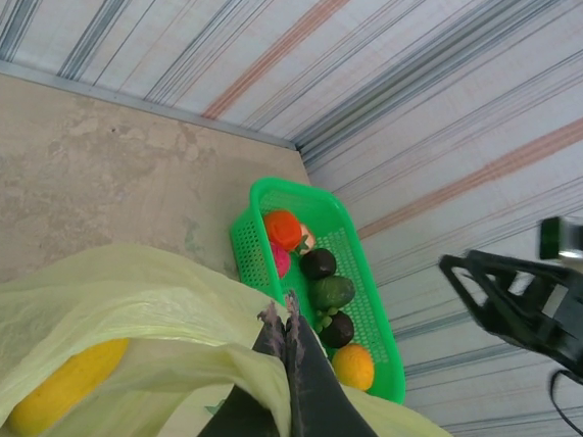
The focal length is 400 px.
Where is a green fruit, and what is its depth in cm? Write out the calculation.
Location: (334, 291)
Endpoints: (309, 300), (353, 286)
Span in pixels = √((353 - 309)² + (300 - 286)²) = 46 px
True span ≈ 7.9 cm
Distance from the camera = focal length × true span / span in pixels = 400 × 7.9 / 46 = 68.7 cm
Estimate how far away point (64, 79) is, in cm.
56.2
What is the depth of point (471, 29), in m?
0.750
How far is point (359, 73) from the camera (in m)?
0.804
